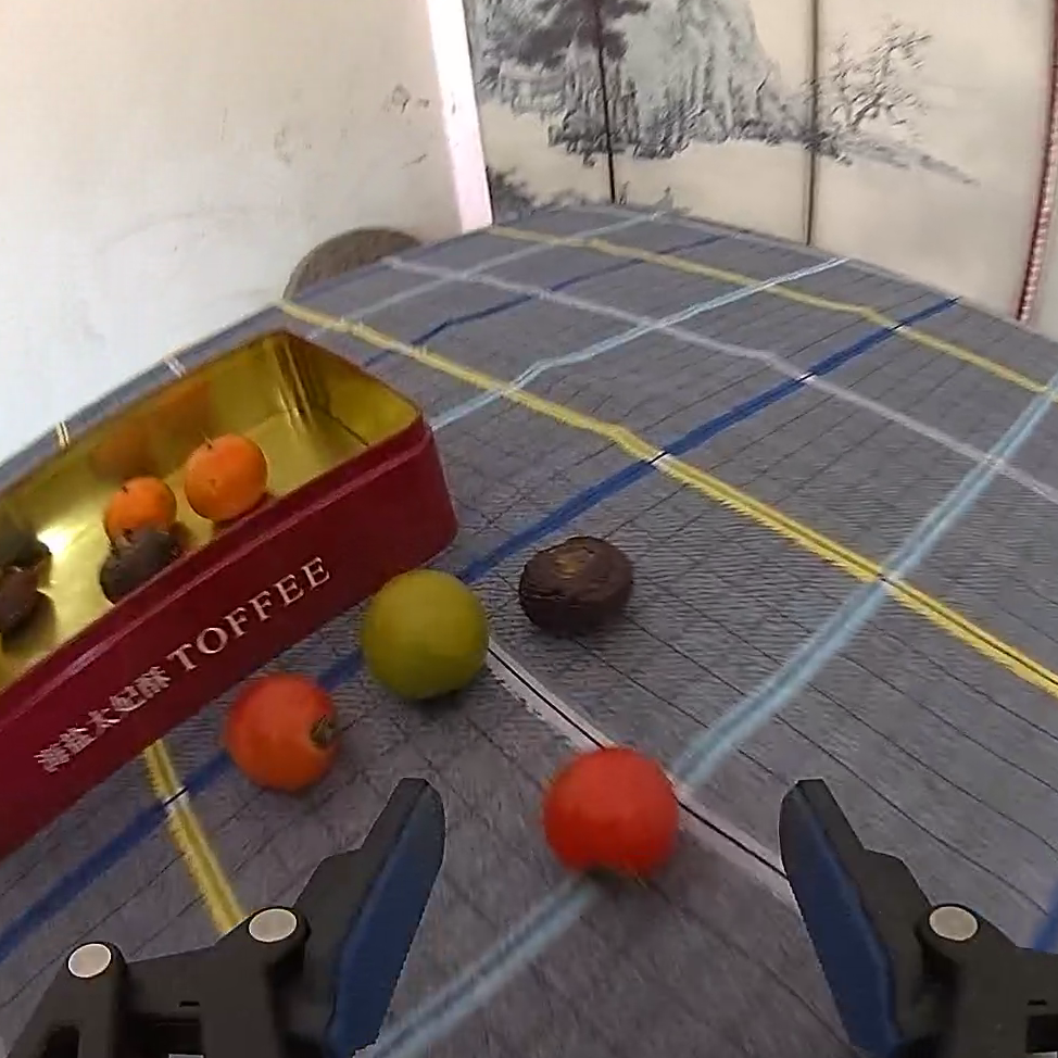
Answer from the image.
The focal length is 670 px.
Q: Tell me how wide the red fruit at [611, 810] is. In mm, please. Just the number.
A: 30
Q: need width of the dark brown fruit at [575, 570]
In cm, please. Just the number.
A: 3.5
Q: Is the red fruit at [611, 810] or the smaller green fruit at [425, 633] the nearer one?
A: red fruit
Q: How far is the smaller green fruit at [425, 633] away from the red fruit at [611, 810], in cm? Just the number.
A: 7.0
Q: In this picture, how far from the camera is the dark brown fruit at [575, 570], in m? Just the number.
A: 0.195
